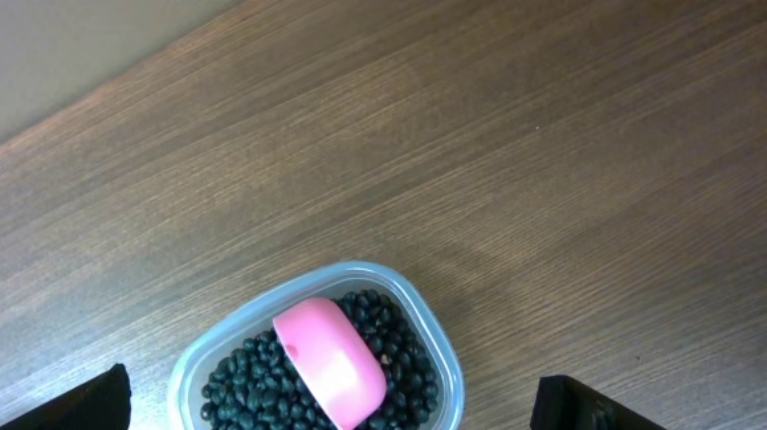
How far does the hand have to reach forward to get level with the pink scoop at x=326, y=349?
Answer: approximately 3.9 inches
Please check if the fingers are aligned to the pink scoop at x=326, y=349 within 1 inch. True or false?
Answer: false
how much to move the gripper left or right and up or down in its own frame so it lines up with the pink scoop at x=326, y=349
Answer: left 0.3 inches, down 2.7 inches
